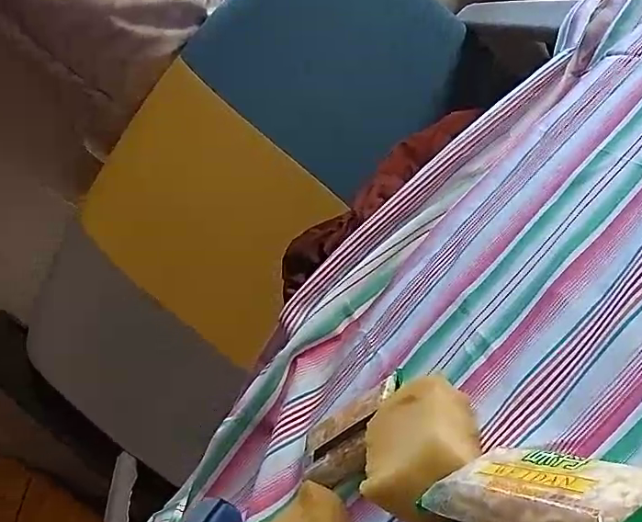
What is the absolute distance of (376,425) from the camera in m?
0.314

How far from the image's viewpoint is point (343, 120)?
964mm

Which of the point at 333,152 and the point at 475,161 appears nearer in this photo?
the point at 475,161

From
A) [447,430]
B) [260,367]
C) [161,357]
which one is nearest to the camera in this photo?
[447,430]

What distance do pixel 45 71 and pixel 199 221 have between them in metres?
0.597

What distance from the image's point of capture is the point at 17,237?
1.307 meters

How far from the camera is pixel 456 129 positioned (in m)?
0.775

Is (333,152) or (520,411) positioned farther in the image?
(333,152)

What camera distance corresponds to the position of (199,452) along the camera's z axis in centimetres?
119.1

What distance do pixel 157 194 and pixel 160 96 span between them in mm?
183

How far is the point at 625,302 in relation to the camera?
258 millimetres

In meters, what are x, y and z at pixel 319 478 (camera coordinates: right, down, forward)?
(-0.006, 0.152, 0.382)

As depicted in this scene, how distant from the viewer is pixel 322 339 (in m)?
0.504

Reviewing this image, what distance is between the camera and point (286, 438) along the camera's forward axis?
465 mm

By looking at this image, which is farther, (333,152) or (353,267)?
(333,152)

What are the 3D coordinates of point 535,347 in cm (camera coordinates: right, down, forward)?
(12.1, 4.9, 30.0)

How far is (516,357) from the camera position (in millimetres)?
308

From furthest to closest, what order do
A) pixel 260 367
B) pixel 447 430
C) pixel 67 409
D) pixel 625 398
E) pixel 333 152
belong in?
pixel 67 409, pixel 333 152, pixel 260 367, pixel 447 430, pixel 625 398

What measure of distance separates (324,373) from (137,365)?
0.767 metres

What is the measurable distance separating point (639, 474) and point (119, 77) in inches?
45.36

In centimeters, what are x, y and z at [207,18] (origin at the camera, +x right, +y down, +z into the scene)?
(-25.5, -48.6, 106.2)

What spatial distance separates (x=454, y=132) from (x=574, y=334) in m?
0.535

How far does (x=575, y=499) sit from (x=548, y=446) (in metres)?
0.077
